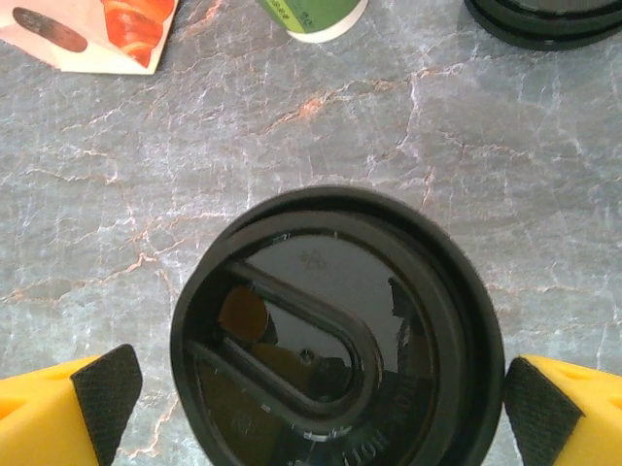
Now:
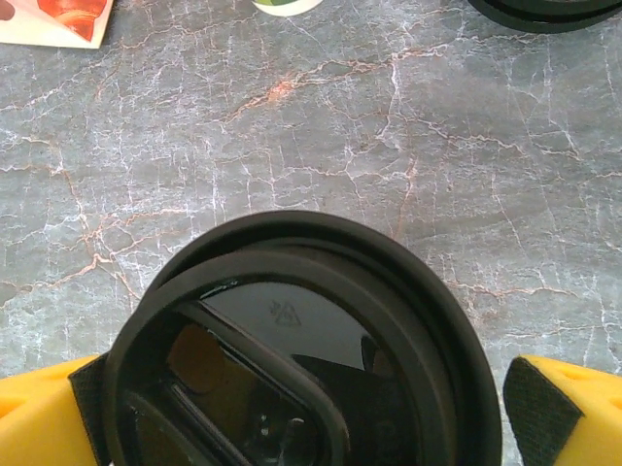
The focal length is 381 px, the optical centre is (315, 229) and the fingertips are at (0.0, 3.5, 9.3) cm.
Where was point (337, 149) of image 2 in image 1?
[361, 158]
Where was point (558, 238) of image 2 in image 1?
[569, 238]
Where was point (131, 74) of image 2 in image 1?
[180, 95]
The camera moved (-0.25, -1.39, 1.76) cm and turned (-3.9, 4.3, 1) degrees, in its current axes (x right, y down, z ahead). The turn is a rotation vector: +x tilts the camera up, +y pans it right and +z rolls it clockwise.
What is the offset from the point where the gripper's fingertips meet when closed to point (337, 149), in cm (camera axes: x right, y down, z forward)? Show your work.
Same point in image 1: (361, 158)
Lens distortion: small
Without the rotation = (361, 158) rotated by (3.9, -4.3, -1) degrees = (331, 131)
Disparity in y = 131 - 149 = -18 px
Pixels from centre = 131 - 229 = -98 px
Depth = (focal length * move down - pixels from centre * move ahead) / disparity = (381 * (-1.39) - (-98) * 1.76) / (-18) = (-529.59 - (-172.48)) / (-18) = -357.11 / (-18) = 19.8 cm
Right of the camera = (x - centre x) * depth / focal length = (337 - 315) * 19.8 / 381 = 1.1 cm
Down from the camera = (y - centre y) * depth / focal length = (149 - 229) * 19.8 / 381 = -4.2 cm
From the fingertips = (right, down, depth) - fingertips = (1.1, -4.2, 19.8) - (0.0, 3.5, 9.3) = (1.1, -7.7, 10.5) cm
Between the fingers? no
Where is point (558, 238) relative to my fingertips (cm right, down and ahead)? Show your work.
Same point in image 1: (569, 238)
Lens distortion: small
Without the rotation = (569, 238) rotated by (3.9, -4.3, -1) degrees = (530, 208)
Disparity in y = 208 - 238 = -30 px
Pixels from centre = 208 - 229 = -21 px
Depth = (focal length * move down - pixels from centre * move ahead) / disparity = (381 * (-1.39) - (-21) * 1.76) / (-30) = (-529.59 - (-36.96)) / (-30) = -492.63 / (-30) = 16.4 cm
Right of the camera = (x - centre x) * depth / focal length = (558 - 315) * 16.4 / 381 = 10.5 cm
Down from the camera = (y - centre y) * depth / focal length = (238 - 229) * 16.4 / 381 = 0.4 cm
From the fingertips = (right, down, depth) - fingertips = (10.5, 0.4, 16.4) - (0.0, 3.5, 9.3) = (10.5, -3.1, 7.1) cm
Between the fingers? no
